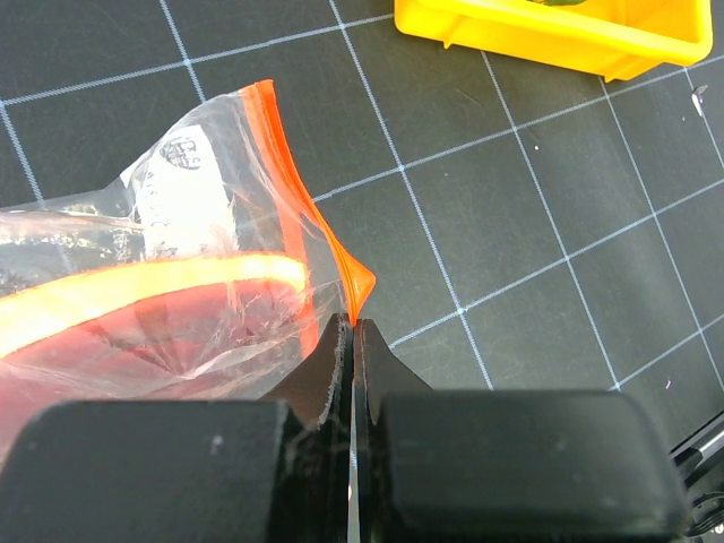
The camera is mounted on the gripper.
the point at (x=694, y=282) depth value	0.383 meters
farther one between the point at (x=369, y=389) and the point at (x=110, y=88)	The point at (x=110, y=88)
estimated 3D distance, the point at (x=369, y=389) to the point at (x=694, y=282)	0.414 meters
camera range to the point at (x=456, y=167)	0.323 meters
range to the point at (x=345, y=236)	0.292 meters
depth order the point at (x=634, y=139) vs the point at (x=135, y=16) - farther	The point at (x=634, y=139)
